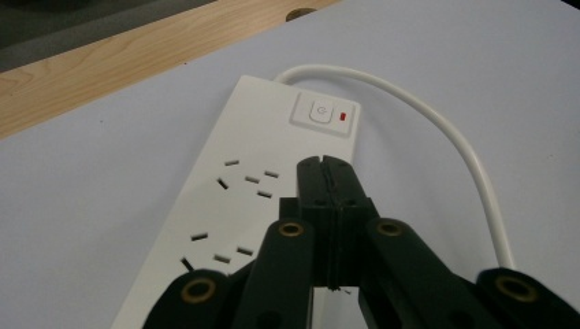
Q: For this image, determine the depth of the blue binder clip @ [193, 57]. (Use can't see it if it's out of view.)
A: can't see it
Q: Is the gap between the camera and the white plastic power strip @ [274, 144] smaller than 9.5 cm? (Use can't see it if it's out of view.)
A: No
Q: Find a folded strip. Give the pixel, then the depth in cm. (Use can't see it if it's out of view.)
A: can't see it
